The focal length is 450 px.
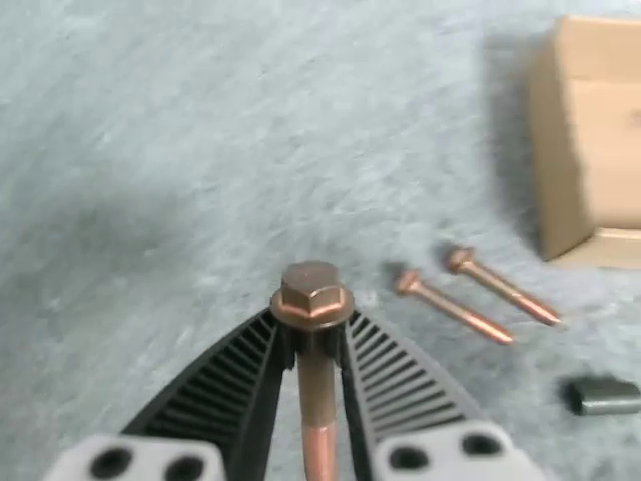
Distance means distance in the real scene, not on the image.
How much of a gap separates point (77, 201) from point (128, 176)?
0.03 metres

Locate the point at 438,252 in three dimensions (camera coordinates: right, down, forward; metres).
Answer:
(0.074, 0.008, 0.284)

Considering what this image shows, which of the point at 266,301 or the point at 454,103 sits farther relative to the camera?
the point at 454,103

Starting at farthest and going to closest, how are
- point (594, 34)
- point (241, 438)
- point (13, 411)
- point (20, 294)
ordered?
point (594, 34) > point (20, 294) > point (13, 411) > point (241, 438)

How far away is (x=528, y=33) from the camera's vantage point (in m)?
0.35

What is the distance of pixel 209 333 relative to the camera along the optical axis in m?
0.26

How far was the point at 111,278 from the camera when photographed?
265mm

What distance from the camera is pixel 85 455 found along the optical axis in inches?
2.76

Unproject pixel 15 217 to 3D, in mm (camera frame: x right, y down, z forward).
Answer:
(-185, -13, 274)

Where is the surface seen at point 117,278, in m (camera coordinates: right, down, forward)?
(-0.119, 0.023, 0.265)

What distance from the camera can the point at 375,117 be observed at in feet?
1.04

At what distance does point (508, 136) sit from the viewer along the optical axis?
31.8cm

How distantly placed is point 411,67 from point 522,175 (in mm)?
112

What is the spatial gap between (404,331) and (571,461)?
11.2cm

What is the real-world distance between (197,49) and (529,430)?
326 millimetres

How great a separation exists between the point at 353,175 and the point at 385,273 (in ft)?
0.23

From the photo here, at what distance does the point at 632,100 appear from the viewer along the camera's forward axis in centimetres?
33.4

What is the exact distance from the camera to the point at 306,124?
0.31 m

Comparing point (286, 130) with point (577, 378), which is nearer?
point (577, 378)

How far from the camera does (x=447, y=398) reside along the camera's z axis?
3.34 inches

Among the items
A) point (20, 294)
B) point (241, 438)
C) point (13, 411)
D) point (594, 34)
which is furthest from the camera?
point (594, 34)
